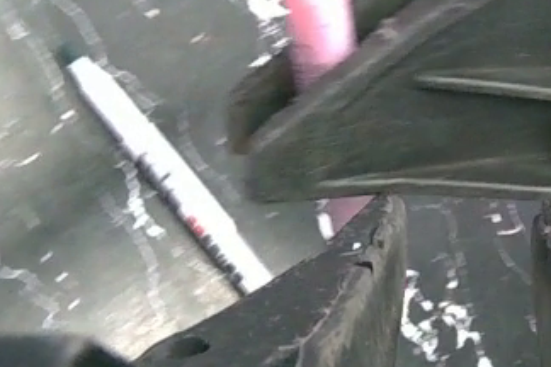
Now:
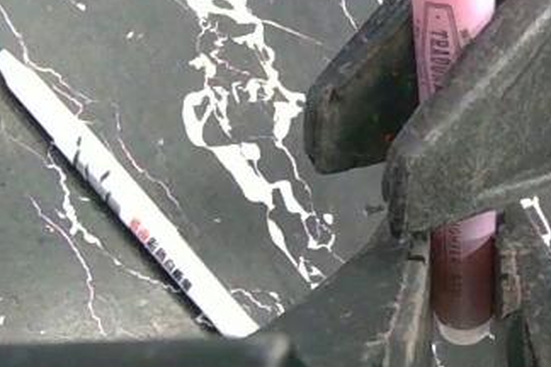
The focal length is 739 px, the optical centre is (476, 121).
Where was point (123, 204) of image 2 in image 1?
[183, 201]
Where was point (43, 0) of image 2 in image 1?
[117, 9]
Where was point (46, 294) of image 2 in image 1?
[113, 282]
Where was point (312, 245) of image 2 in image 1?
hidden
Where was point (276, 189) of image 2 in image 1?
hidden
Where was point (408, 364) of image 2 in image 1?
on the gripper
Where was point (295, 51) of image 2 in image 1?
hidden
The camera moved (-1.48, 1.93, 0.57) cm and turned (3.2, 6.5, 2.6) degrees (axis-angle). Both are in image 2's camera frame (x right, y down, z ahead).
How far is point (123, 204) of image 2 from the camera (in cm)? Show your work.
In image 1: (183, 201)
Lens distortion: small
Corrected for the turn = (183, 201) rotated by (-3.2, -6.5, -2.6) degrees = (83, 265)
Parallax in y = 265 - 204 = 61 px
Pixels from centre = 265 - 121 = 144 px
Depth = (focal length × move down - pixels from centre × move ahead) / parallax = (739 × 1.93 - 144 × 0.57) / 61 = (1426.27 - 82.08) / 61 = 1344.19 / 61 = 22.0 cm
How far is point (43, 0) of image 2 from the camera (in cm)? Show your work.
In image 1: (117, 9)
Lens distortion: too large to triangulate
Estimated depth ≈ 23.2 cm
